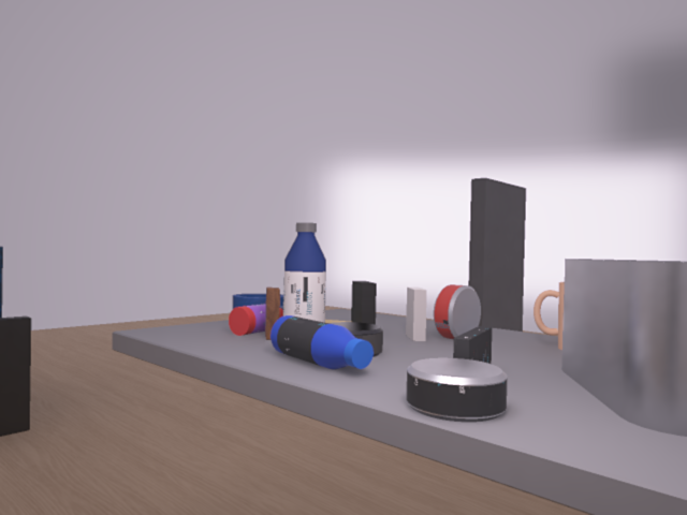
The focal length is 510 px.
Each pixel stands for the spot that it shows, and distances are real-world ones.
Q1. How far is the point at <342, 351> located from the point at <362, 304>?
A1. About 21.7 centimetres

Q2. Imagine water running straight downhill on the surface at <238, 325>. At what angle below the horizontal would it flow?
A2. About 90°

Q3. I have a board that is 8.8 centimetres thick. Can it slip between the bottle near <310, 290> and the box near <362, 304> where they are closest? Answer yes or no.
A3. No

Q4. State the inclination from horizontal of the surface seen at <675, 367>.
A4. About 90°

